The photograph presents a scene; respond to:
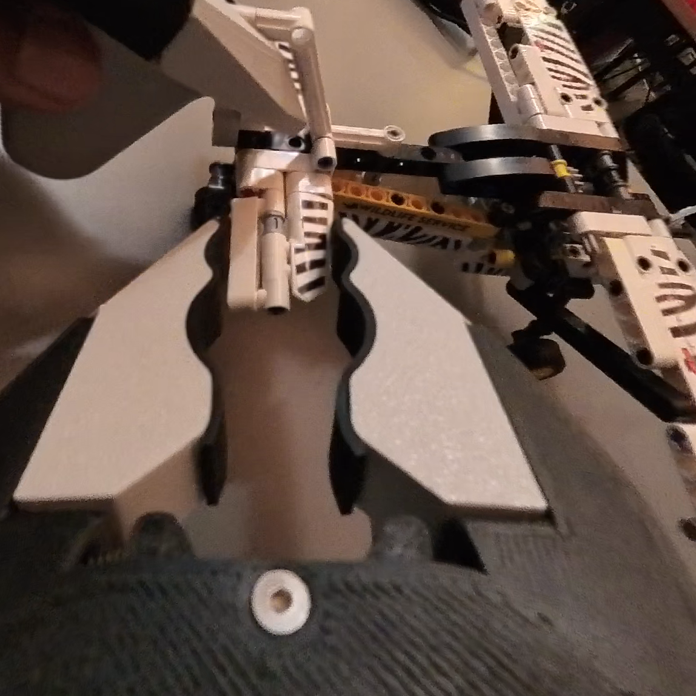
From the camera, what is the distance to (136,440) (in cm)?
7.0

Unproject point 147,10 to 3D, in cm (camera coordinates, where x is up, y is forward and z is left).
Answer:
(5.7, 7.1, 3.4)

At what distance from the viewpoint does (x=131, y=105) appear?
3.90 inches

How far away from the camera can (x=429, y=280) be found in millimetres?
265

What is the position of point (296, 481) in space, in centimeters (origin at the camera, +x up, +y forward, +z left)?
(-4.3, 17.5, 1.9)

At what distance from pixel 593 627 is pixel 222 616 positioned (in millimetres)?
39

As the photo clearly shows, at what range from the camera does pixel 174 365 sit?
0.082 metres

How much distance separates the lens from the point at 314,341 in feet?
0.657

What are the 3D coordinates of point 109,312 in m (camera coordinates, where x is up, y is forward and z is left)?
(0.007, 0.090, 0.046)

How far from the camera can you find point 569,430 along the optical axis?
8.1 centimetres

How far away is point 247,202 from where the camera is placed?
0.137 meters

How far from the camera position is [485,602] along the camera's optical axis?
0.189 ft

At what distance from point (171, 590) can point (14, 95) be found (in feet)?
0.283

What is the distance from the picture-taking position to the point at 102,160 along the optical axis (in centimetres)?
10.8
